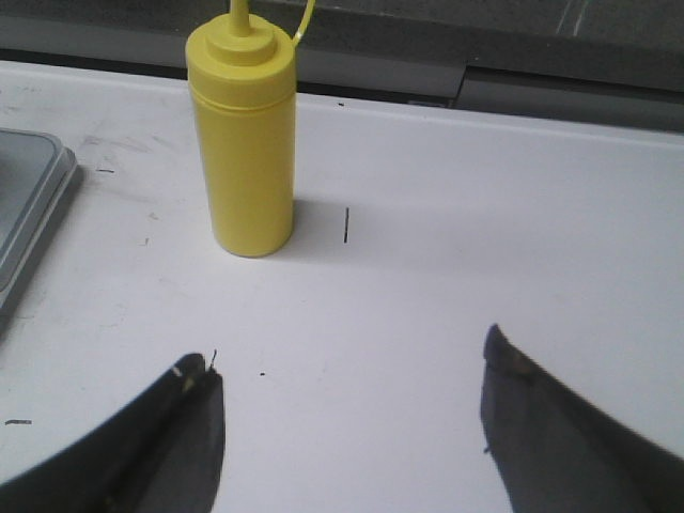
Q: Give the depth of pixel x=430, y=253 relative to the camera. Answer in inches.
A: Looks like 16.7 inches.
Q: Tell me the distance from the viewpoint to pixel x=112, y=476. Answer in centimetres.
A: About 6.9 centimetres.
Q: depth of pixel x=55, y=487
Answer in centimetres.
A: 6.6 centimetres or so.
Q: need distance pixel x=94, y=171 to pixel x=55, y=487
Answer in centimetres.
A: It's about 42.3 centimetres.
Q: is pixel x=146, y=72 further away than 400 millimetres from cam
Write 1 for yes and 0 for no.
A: 1
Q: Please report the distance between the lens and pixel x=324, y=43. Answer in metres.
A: The camera is 0.482 metres from pixel x=324, y=43.
